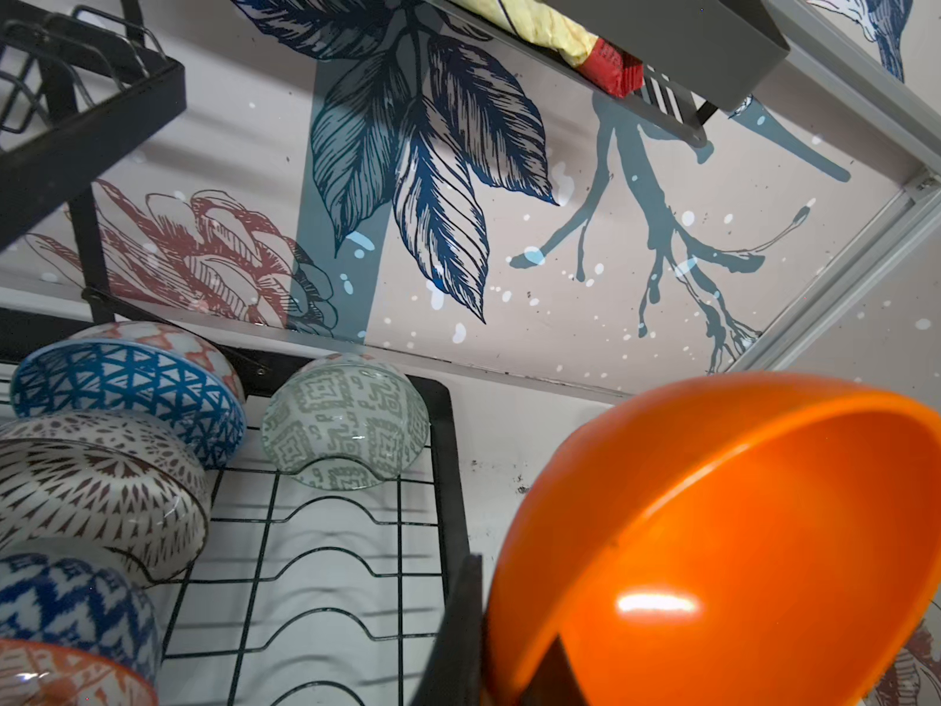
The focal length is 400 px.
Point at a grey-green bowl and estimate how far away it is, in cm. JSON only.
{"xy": [347, 422], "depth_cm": 34.8}
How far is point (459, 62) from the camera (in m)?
0.341
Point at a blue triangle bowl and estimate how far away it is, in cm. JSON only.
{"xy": [126, 386], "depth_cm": 22.7}
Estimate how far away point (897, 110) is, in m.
0.367
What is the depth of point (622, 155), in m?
0.413
